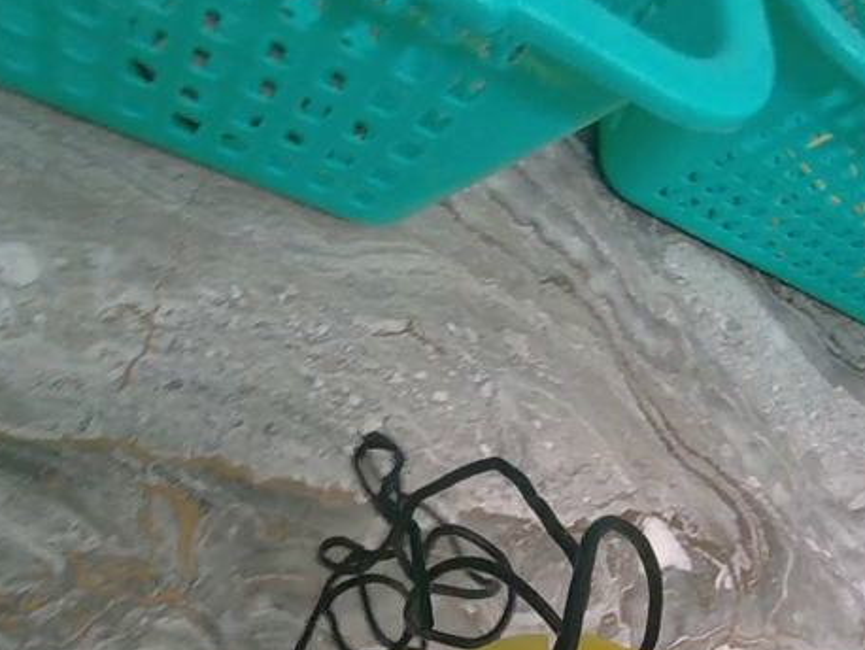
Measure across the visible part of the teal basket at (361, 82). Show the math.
Physical size ≈ 16.2 cm
Opposite edges: (0, 84), (769, 84)
Size in pixels = 769 - 0 = 769 px
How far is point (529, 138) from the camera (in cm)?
15.7
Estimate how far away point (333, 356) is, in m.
0.186
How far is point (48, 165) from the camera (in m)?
0.163
